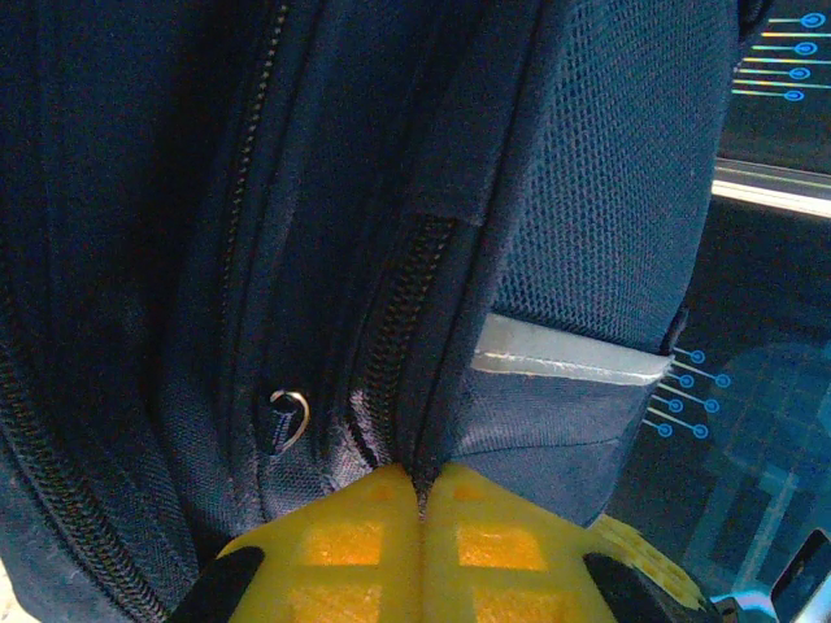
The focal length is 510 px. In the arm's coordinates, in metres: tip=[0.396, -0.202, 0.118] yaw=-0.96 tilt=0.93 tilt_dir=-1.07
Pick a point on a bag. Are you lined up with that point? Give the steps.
Bag: at (509, 165)
Going straight down, the gripper lands at: (422, 496)
Gap right in the picture ≈ 0.021 m
Gap up in the picture ≈ 0.056 m
Picture right, in the arm's axes = (cos(yaw), sin(yaw)) = (cos(-0.96), sin(-0.96)) = (0.574, -0.819)
Picture up, in the arm's axes = (-sin(yaw), cos(yaw)) = (0.819, 0.574)
Move = gap right · picture right + gap up · picture up = 0.021 · (0.574, -0.819) + 0.056 · (0.819, 0.574) = (0.058, 0.015) m
Goal = tip + move = (0.396, -0.202) + (0.058, 0.015) = (0.454, -0.187) m
Distance to move = √(0.058² + 0.015²) = 0.060 m
Lined up (within 0.02 m)? 0.060 ≥ 0.02, so no
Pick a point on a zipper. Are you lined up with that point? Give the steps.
Zipper: at (379, 379)
Going straight down, the gripper lands at: (422, 496)
Gap right in the picture ≈ 0.002 m
Gap up in the picture ≈ 0.020 m
Picture right, in the arm's axes = (cos(yaw), sin(yaw)) = (cos(-0.96), sin(-0.96)) = (0.574, -0.819)
Picture up, in the arm's axes = (-sin(yaw), cos(yaw)) = (0.819, 0.574)
Move = gap right · picture right + gap up · picture up = 0.002 · (0.574, -0.819) + 0.020 · (0.819, 0.574) = (0.018, 0.010) m
Goal = tip + move = (0.396, -0.202) + (0.018, 0.010) = (0.414, -0.192) m
Distance to move = √(0.018² + 0.010²) = 0.021 m
Lined up (within 0.02 m)? 0.021 ≥ 0.02, so no
